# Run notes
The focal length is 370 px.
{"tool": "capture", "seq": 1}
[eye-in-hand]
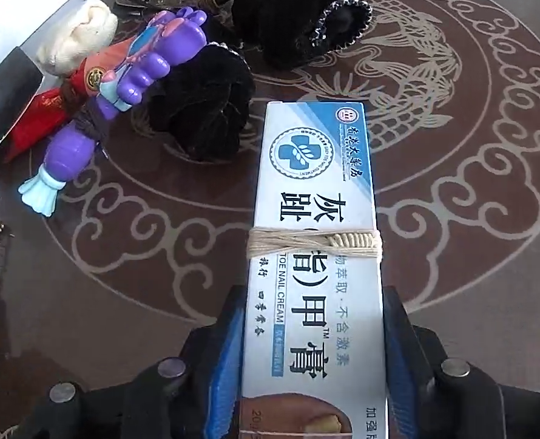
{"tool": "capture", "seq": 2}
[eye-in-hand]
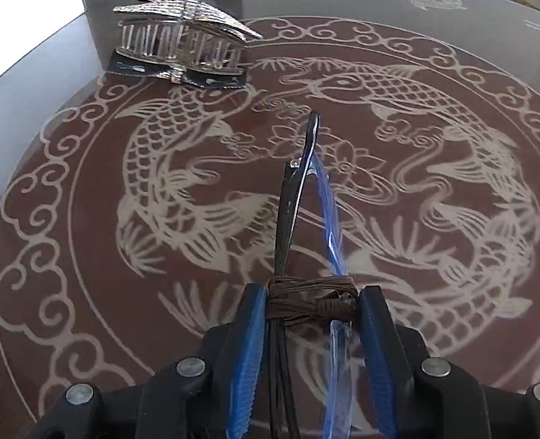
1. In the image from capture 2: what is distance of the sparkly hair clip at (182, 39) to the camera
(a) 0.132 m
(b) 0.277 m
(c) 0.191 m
c
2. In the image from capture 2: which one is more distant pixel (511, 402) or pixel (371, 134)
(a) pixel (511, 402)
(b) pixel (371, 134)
b
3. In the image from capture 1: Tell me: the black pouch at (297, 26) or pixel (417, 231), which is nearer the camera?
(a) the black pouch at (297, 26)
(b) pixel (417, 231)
b
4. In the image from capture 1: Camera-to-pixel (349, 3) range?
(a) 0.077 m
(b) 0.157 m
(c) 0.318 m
b
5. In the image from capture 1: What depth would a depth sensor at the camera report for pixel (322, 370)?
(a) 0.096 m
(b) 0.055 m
a
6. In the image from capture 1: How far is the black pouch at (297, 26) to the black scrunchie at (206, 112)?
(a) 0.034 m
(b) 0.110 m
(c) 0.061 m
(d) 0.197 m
c
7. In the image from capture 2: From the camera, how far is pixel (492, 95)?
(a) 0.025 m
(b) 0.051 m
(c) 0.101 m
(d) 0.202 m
d
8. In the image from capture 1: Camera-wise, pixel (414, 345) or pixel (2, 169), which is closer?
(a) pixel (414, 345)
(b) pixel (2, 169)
a
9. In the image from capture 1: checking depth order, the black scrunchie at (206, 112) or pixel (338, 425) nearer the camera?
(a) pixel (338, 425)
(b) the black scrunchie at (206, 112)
a
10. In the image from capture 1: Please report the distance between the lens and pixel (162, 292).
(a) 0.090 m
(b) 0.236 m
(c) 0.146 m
c
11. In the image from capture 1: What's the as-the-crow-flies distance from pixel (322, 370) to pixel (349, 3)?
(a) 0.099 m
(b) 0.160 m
b
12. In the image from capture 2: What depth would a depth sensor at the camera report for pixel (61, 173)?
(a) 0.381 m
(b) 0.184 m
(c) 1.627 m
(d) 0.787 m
b
